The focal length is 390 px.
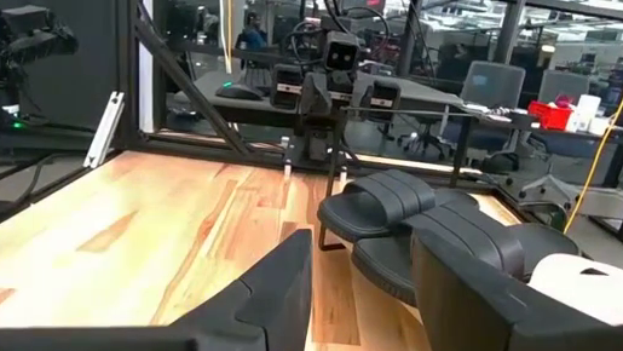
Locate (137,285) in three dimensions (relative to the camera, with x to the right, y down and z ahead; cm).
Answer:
(-16.8, 10.6, 38.6)

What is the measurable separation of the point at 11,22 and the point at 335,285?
0.77 metres

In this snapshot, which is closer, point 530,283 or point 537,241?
point 530,283

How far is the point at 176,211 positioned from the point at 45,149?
13.08 inches

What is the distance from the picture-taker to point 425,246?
0.299 ft

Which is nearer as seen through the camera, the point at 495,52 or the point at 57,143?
the point at 57,143

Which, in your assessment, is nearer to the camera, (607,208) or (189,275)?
(189,275)

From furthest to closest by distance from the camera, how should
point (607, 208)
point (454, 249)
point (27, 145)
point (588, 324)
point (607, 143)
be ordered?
1. point (607, 208)
2. point (607, 143)
3. point (27, 145)
4. point (454, 249)
5. point (588, 324)

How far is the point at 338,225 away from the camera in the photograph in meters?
0.40

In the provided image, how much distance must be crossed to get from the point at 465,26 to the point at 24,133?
141.74 inches

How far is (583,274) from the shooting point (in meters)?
0.33

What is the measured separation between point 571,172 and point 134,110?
4.13 meters

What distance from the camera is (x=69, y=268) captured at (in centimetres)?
39.8

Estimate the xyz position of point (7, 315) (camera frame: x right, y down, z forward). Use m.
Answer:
(-0.247, 0.114, 0.329)

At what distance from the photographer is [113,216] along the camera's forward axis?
508 millimetres

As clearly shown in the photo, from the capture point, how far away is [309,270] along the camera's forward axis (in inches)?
3.52

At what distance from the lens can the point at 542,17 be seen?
3472 millimetres

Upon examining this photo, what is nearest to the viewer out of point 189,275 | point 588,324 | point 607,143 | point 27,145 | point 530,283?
point 588,324

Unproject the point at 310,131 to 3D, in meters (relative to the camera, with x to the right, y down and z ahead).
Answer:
(-0.001, -0.083, 0.743)

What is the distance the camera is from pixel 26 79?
2.521ft

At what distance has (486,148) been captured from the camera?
333.4cm

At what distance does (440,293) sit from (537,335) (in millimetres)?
30

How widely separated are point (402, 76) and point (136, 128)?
1.08 metres
